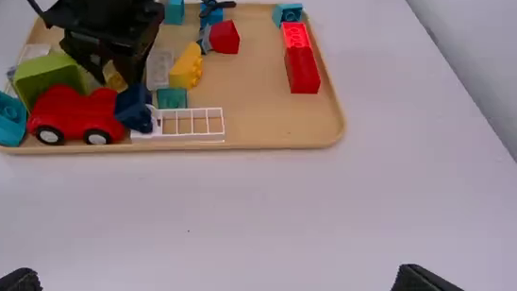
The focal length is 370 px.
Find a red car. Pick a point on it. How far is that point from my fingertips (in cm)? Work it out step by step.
Where the fingertips would meet: at (218, 287), depth ≈ 9.5 cm
Red car: at (65, 114), depth ≈ 36.4 cm
Forward = object depth - fingertip depth = 36.4 - 9.5 = 26.9 cm
Right of the fingertips ≈ -14.9 cm
Down from the fingertips ≈ -7.1 cm
Distance = sqrt(forward^2 + right^2 + down^2) = sqrt(26.9^2 + (-14.9)^2 + (-7.1)^2) = 31.6 cm
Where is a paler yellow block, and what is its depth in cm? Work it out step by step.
Location: (187, 72)
Edges: (174, 64), (201, 66)
Size in the image = sqrt((201 - 174)^2 + (66 - 64)^2) = 27 px
Real size ≈ 3.3 cm
Distance = focal length * real size / size in the image = 370 * 3.3 / 27 = 45.2 cm
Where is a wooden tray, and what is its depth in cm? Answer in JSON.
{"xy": [245, 83], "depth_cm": 45.0}
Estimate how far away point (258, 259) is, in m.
0.317
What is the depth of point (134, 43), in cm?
33.7
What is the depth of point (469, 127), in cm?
42.1
